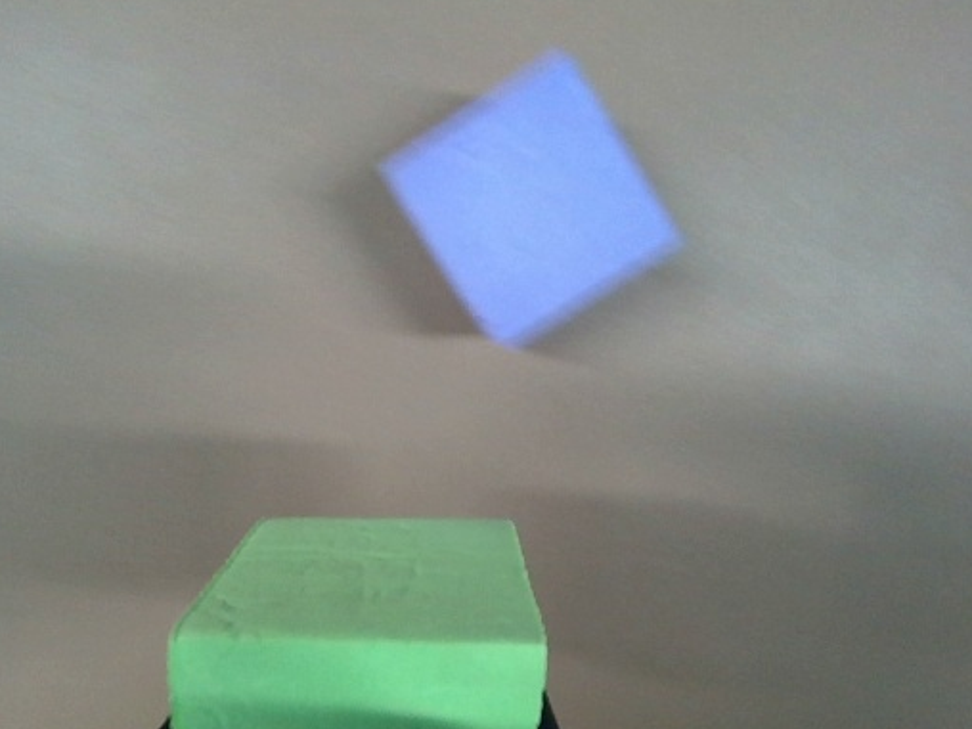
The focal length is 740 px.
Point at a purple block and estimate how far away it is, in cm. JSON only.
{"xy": [529, 198], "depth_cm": 20.5}
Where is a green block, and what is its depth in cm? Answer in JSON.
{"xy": [358, 662], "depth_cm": 12.6}
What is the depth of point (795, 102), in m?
0.255
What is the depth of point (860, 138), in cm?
25.8
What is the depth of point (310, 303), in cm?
27.4
